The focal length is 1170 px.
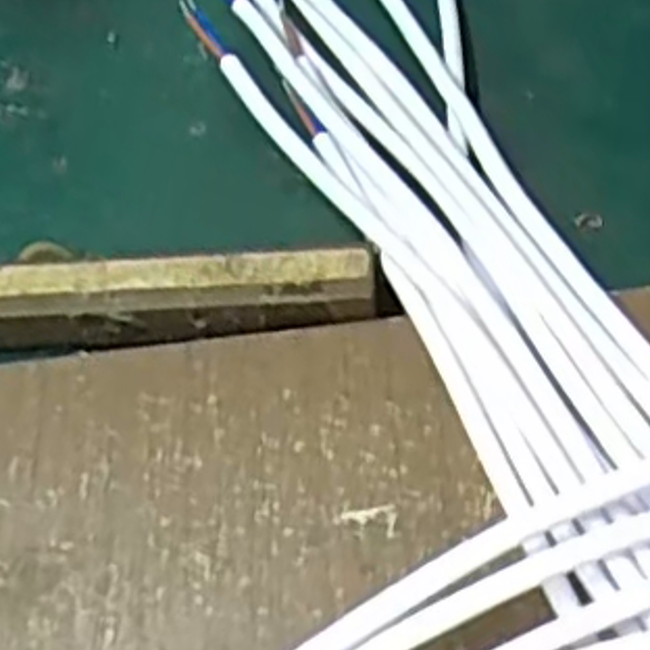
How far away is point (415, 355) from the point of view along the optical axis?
308 millimetres

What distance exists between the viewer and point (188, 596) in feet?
0.908

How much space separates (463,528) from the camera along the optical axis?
0.277m

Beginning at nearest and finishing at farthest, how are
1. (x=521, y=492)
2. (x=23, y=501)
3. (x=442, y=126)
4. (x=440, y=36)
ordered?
1. (x=521, y=492)
2. (x=23, y=501)
3. (x=442, y=126)
4. (x=440, y=36)

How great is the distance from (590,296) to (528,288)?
1.6 cm

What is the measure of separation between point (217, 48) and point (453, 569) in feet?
0.635

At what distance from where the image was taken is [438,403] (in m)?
0.296

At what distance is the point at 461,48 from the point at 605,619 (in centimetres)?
20.0

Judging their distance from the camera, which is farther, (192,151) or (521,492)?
(192,151)

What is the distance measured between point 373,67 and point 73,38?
0.369ft

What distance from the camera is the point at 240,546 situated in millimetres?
282

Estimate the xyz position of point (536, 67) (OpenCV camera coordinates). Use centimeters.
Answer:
(7.0, -8.5, 37.9)

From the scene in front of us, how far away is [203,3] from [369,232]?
4.21 inches

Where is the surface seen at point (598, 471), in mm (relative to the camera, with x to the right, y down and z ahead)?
(62, 34, 262)

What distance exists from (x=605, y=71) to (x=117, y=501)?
20.8 centimetres

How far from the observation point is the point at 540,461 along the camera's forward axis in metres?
0.268

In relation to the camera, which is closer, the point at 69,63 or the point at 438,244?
the point at 438,244

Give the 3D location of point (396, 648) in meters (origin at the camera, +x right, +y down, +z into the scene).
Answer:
(0.015, 0.068, 0.248)

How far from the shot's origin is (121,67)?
40.0cm

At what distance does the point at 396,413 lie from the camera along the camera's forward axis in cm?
29.8

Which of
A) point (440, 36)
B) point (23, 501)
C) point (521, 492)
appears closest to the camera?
point (521, 492)

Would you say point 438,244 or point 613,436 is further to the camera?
point 438,244

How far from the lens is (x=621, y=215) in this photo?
338 mm
